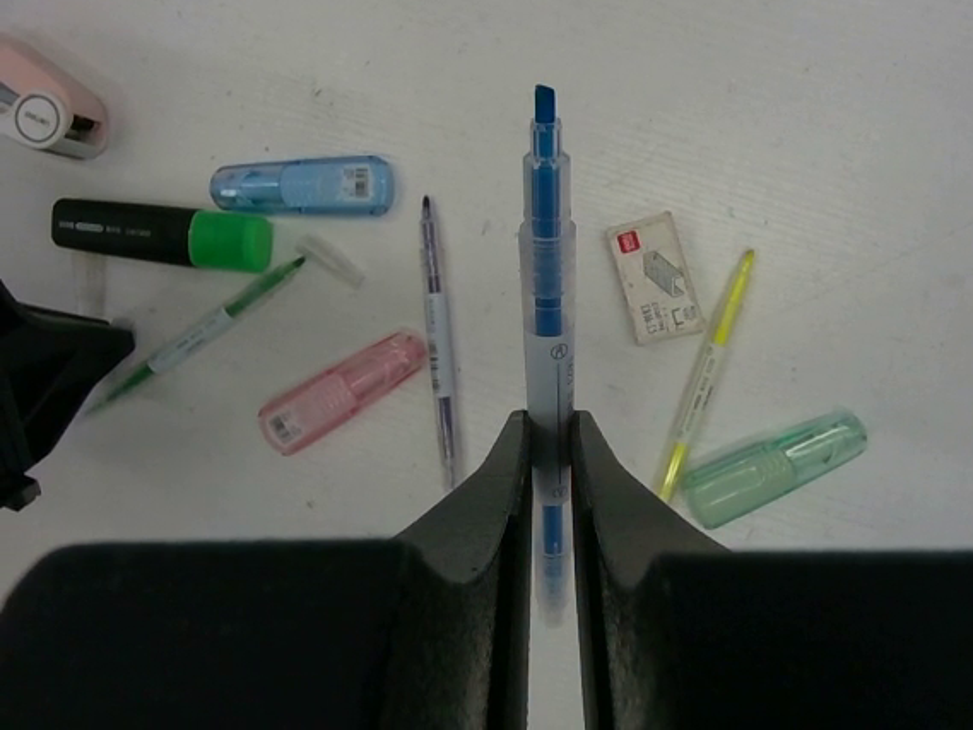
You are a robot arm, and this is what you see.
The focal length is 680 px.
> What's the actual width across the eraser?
2.8 centimetres.
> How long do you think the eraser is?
5.1 centimetres.
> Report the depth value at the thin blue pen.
11.7 centimetres.
